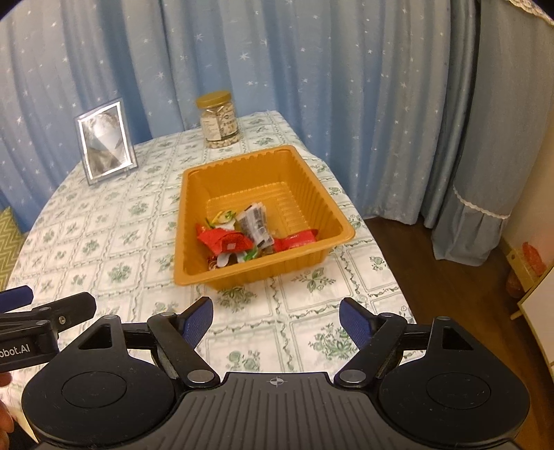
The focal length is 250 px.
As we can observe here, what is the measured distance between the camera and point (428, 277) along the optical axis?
1.161 meters

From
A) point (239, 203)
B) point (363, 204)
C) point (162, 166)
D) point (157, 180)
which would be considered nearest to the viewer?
point (239, 203)

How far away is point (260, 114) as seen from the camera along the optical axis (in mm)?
810

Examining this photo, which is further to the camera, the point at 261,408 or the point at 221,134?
the point at 221,134

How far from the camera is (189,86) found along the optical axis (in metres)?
0.737

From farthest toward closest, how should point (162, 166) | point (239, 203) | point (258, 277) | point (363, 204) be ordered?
point (363, 204), point (162, 166), point (239, 203), point (258, 277)

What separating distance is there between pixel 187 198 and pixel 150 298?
0.165 meters

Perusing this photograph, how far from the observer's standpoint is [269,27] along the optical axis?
2.102ft

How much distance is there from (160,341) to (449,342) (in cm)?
9.8

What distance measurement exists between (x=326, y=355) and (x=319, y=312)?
0.056 metres

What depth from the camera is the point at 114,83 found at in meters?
0.670

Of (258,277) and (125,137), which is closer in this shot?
(258,277)

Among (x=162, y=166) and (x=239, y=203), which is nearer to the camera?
(x=239, y=203)

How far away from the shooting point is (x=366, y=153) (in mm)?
1065

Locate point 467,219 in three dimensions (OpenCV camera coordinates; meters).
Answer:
(0.921, -0.094, 1.002)

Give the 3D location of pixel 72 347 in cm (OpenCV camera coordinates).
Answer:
(-6.3, 3.3, 5.6)

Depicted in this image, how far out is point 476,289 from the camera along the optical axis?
41.64 inches

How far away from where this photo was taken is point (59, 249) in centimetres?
43.8

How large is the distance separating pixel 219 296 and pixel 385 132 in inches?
43.78

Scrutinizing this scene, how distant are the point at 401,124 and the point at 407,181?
0.321 meters

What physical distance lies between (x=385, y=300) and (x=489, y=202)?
3.494 ft

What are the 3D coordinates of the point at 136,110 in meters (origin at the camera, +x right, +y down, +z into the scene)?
(-0.509, -0.472, 0.762)

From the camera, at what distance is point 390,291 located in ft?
0.986
